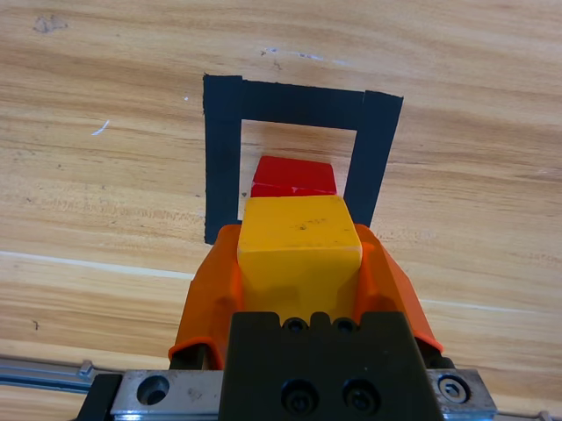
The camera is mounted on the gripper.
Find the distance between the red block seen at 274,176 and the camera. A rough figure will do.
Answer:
The range from the camera to the red block seen at 274,176 is 7 inches.
